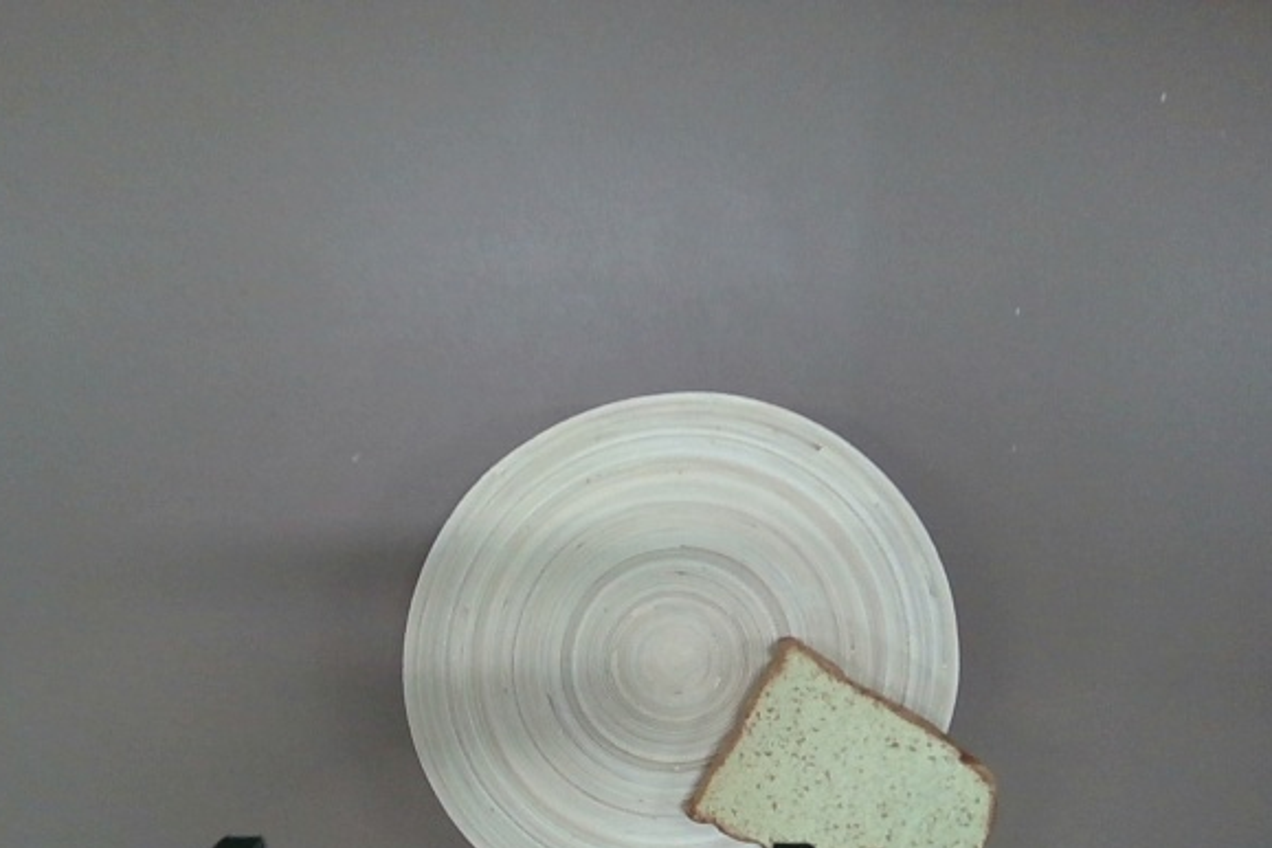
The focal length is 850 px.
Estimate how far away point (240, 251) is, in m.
0.44
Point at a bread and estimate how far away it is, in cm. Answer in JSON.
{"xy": [829, 767], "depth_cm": 46.3}
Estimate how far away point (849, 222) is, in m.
0.45
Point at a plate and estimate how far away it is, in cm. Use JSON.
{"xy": [609, 587], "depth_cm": 47.6}
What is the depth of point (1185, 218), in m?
0.46
